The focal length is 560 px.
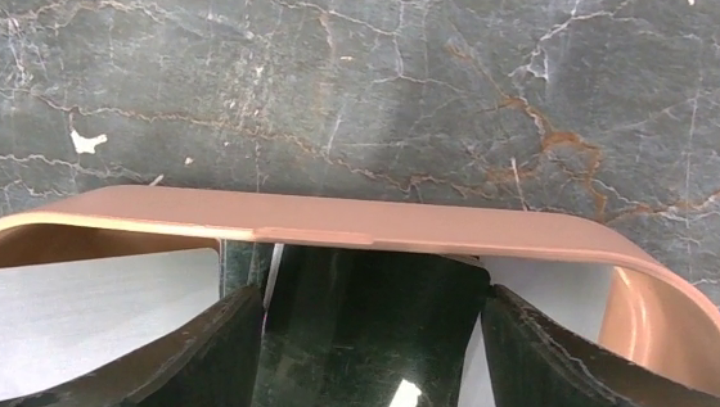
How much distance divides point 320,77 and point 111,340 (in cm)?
9.5

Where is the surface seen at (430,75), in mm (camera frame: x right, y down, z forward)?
(19, -34, 148)

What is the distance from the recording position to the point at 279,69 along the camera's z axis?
0.15 meters

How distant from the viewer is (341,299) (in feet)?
0.53

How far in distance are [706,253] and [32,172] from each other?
0.20 m

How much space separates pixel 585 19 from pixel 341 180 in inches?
2.98

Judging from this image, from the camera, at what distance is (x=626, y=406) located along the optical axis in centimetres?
6.8

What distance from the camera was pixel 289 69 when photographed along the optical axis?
6.00 inches

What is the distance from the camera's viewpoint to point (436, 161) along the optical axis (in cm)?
15.3

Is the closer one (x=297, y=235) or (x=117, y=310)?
(x=297, y=235)

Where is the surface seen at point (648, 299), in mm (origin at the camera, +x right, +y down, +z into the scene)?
(77, 26, 144)

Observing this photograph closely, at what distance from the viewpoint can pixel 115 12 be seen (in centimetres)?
15.5

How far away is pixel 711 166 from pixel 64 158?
181 millimetres

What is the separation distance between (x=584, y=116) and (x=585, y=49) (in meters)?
0.02

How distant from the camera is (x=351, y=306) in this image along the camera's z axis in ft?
0.53

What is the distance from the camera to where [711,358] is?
12.6cm

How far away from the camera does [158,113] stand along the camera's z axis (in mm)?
160

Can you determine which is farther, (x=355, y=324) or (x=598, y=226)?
(x=355, y=324)

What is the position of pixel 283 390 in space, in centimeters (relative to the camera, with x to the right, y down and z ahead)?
(-2.4, 5.8, 17.0)

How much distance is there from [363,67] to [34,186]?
4.16 inches

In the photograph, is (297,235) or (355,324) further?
(355,324)
